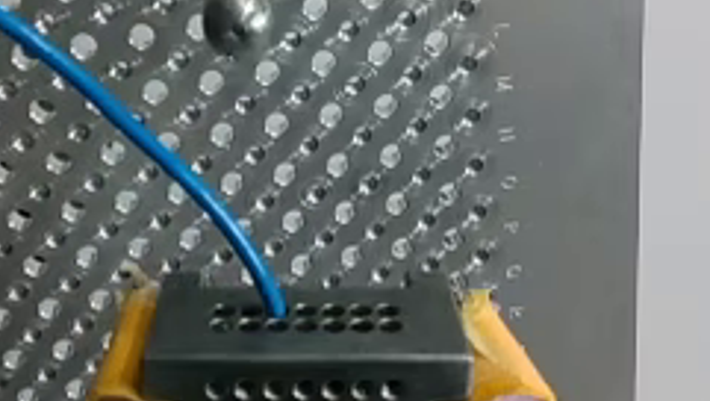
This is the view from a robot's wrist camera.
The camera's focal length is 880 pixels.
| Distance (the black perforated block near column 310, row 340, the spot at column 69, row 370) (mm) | 270 |
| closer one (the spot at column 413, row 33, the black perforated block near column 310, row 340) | black perforated block near column 310, row 340 |
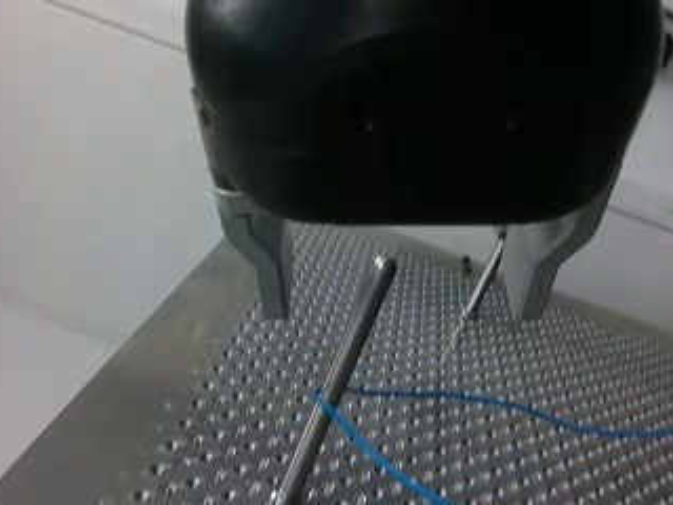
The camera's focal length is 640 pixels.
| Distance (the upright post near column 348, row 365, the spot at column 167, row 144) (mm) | 1063 |
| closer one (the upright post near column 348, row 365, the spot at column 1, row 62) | upright post near column 348, row 365 |
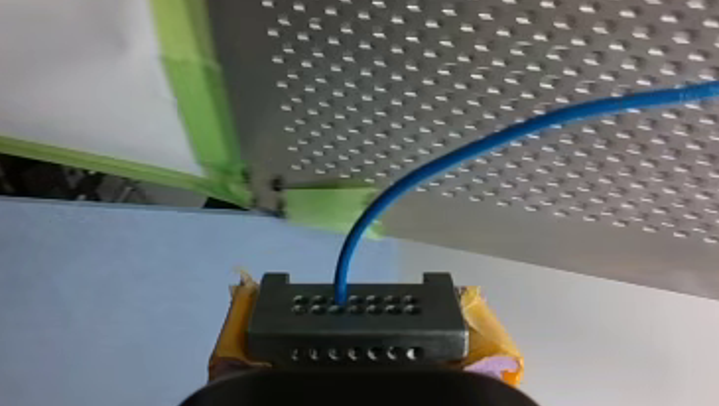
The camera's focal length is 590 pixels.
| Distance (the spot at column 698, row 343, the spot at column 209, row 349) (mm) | 498 |
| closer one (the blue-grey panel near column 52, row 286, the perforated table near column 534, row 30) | perforated table |
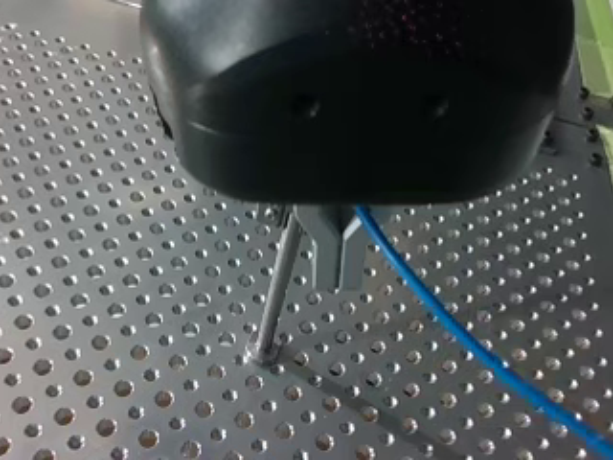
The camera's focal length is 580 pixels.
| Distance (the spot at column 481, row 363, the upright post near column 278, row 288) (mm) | 136 |
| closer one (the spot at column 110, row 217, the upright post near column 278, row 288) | upright post near column 278, row 288 |
